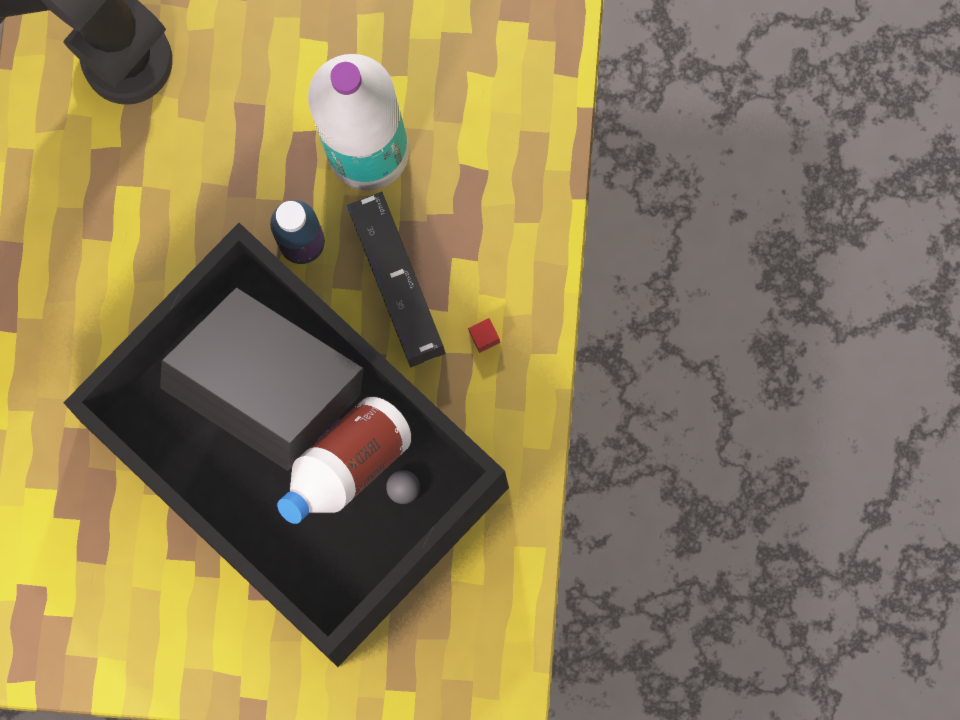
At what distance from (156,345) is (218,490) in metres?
0.167

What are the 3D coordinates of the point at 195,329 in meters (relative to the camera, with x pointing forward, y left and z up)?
(3.838, 0.291, 0.031)

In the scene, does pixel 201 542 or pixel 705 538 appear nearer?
pixel 201 542

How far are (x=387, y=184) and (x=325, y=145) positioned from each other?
0.146 metres

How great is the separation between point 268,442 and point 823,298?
3.848 ft

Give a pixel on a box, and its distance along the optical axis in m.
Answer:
[261, 378], 3.809 m

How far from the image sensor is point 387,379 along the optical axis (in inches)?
151.75

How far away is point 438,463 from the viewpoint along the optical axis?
3949 mm

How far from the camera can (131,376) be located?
3946 millimetres

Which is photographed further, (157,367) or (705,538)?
(705,538)

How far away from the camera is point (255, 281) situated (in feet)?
13.102

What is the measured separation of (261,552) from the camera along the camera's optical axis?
3940 millimetres

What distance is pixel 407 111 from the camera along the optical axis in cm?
402.3

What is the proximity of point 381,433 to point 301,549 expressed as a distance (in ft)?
0.636

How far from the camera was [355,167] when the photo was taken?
390.6 centimetres

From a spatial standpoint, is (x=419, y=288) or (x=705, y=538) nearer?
(x=419, y=288)

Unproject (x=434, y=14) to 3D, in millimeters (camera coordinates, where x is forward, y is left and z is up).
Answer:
(4041, 49, 372)

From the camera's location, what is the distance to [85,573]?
155.41 inches
